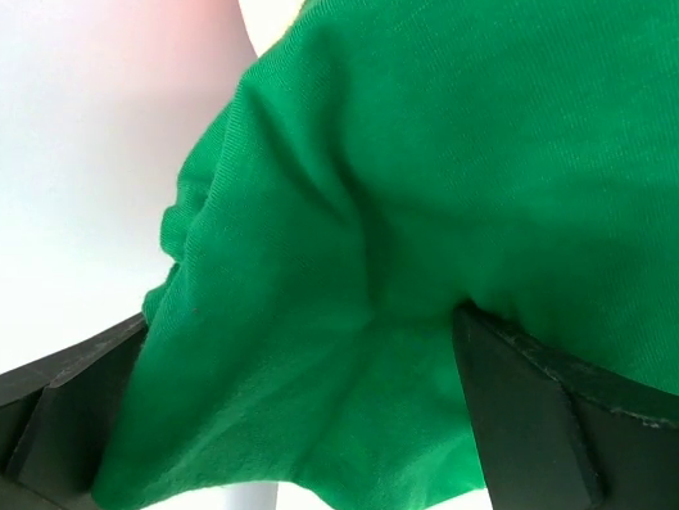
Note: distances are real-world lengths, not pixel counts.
Pixel (333, 179) lies at a distance from pixel (130, 140) of about 6 inches.
The depth of pixel (384, 206) is 5 inches.
Out of pixel (330, 84) and pixel (30, 509), closest to the camera is pixel (30, 509).
The distance separating pixel (384, 206) and pixel (422, 433) is roughly 3 inches.
In this image, the depth of pixel (422, 433) is roughly 6 inches.
